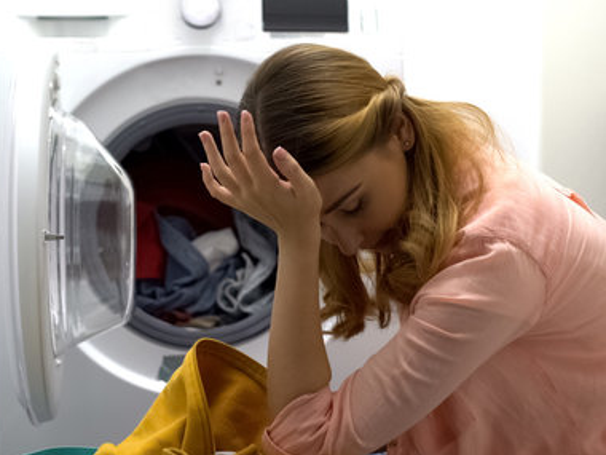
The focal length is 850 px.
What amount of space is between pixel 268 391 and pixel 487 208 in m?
0.28

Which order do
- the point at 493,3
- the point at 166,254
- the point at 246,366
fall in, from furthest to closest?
the point at 493,3, the point at 166,254, the point at 246,366

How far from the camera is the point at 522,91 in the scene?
6.54ft

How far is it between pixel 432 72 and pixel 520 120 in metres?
0.23

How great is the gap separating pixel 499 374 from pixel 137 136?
2.41 feet

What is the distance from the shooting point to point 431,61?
2.07 metres

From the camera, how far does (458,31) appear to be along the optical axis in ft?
6.79

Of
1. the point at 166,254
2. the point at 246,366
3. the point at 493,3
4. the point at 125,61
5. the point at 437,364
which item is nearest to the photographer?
the point at 437,364

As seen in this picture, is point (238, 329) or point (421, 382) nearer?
point (421, 382)

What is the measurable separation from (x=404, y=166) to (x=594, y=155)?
1.07 metres

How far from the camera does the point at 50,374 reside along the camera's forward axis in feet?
2.78

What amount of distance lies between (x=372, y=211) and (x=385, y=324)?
0.66 feet

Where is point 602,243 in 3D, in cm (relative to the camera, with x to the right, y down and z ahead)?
(28, 2, 84)

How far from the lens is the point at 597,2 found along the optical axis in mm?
1816

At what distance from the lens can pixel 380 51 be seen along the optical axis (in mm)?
1386

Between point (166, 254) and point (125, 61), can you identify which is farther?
point (166, 254)

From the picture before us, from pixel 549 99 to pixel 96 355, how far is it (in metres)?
1.08

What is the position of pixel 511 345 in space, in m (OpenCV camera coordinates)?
(0.21, 0.12, 0.87)

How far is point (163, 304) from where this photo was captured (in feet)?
4.92

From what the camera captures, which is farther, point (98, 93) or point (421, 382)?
point (98, 93)

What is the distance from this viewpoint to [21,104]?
85 cm

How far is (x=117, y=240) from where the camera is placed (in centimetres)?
120

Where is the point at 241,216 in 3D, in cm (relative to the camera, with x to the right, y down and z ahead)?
(-12, -2, 161)
